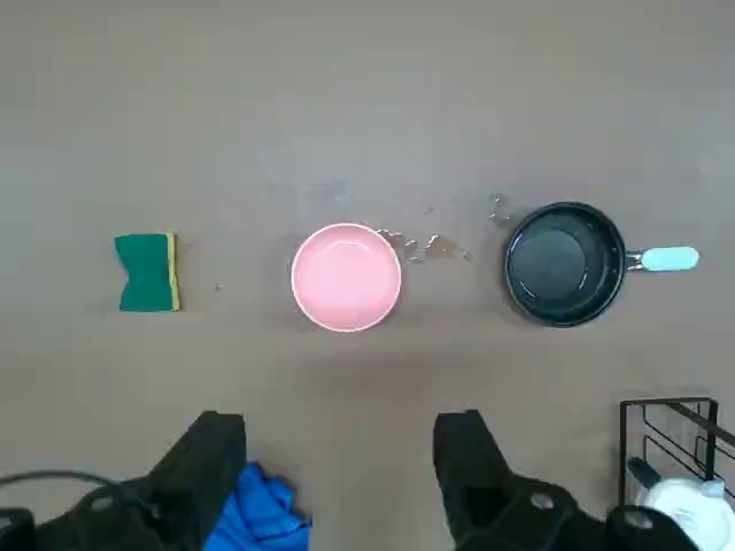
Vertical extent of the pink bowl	3.4 cm
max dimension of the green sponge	10.3 cm
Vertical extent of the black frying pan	4.2 cm
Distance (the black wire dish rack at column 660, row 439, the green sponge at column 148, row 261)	75.7 cm
